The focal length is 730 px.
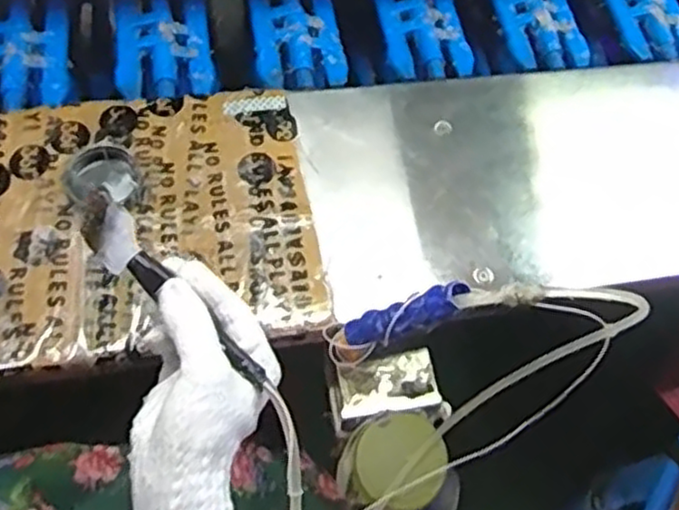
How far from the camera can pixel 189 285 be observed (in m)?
0.460

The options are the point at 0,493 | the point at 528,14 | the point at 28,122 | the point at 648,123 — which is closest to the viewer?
the point at 0,493

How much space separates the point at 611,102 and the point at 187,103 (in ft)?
1.392

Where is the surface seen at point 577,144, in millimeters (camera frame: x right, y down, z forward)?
(235, -109, 697)

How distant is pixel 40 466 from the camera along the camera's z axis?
2.036ft

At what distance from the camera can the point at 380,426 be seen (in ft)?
2.009

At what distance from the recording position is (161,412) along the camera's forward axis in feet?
1.481

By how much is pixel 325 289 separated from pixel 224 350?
160 millimetres

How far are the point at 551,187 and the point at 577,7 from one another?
89.7 centimetres

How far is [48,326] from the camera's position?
58.6cm

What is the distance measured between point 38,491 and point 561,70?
24.21 inches

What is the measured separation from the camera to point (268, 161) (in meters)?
0.657

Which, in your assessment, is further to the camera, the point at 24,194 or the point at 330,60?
the point at 330,60

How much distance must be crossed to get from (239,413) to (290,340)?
0.166 metres

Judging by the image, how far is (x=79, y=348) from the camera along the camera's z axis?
1.916 feet

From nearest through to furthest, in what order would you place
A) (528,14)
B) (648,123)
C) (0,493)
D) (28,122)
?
(0,493) < (28,122) < (648,123) < (528,14)

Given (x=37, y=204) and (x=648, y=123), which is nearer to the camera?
(x=37, y=204)

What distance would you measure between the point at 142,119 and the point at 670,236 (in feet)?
1.648

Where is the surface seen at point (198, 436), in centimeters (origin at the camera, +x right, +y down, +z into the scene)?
(-8.1, 10.4, 44.1)

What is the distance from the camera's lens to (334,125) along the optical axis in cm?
67.8

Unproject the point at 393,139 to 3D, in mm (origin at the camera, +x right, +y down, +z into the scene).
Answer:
(52, -110, 678)

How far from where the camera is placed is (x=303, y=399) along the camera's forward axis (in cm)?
79.6
